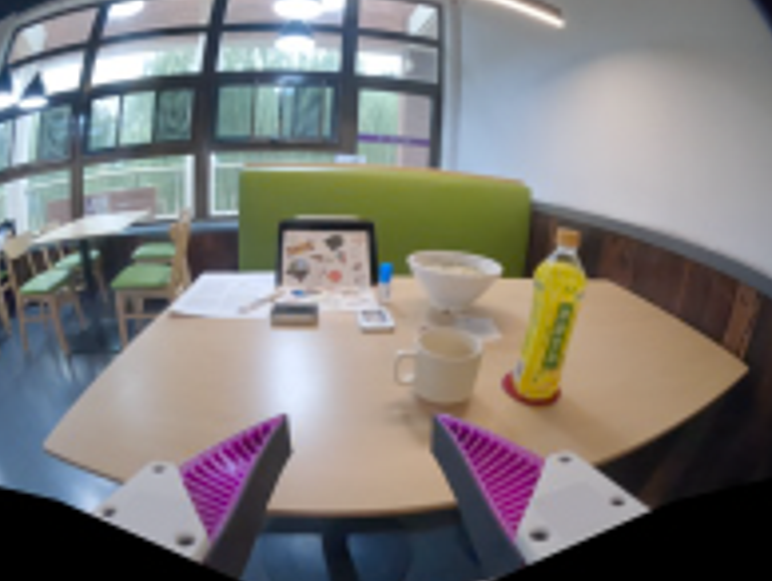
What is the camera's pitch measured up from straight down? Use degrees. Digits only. 72
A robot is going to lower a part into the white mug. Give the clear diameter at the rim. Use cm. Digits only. 7
